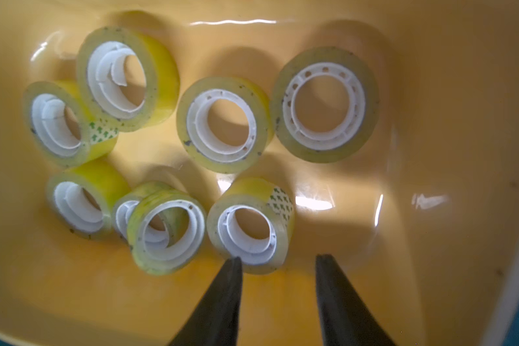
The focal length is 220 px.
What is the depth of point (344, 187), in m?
0.119
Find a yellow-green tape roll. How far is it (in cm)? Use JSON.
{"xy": [253, 194], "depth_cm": 11.0}
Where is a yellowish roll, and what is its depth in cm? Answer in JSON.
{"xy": [48, 97], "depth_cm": 12.0}
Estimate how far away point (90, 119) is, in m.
0.119
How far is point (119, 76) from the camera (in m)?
0.120
